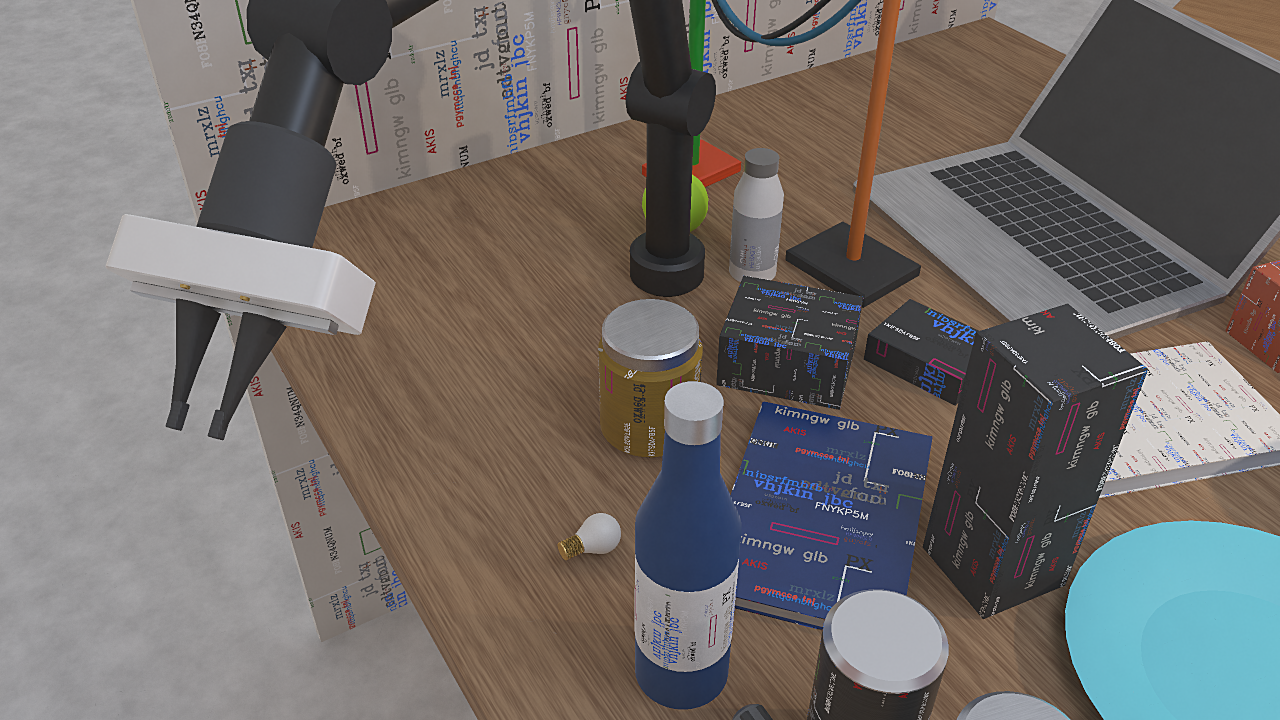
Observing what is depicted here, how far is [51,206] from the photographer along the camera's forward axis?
2.330m

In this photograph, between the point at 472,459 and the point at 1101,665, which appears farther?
the point at 472,459

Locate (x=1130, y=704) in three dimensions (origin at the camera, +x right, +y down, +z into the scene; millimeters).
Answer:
(300, 211, 691)

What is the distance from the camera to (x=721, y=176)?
1.180m

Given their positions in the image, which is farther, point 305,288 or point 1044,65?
point 1044,65

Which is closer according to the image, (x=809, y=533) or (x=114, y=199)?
(x=809, y=533)

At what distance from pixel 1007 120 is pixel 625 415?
2.288 ft

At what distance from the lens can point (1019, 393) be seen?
0.653 meters

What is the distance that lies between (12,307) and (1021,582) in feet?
6.371

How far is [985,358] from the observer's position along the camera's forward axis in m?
0.674

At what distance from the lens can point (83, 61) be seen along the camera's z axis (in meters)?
2.851

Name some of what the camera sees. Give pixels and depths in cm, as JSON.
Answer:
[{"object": "box", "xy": [1029, 455], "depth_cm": 66.0}, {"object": "bottle", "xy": [686, 558], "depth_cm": 61.1}]

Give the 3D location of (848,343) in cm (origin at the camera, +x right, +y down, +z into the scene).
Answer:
(16.5, -1.3, 89.2)

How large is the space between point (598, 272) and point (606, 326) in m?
0.235

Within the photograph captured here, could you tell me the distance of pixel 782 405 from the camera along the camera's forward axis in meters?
0.898

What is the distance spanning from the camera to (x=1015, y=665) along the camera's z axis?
72.7 cm

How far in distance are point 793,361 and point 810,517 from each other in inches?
5.59

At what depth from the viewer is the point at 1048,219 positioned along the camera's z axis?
110.7cm
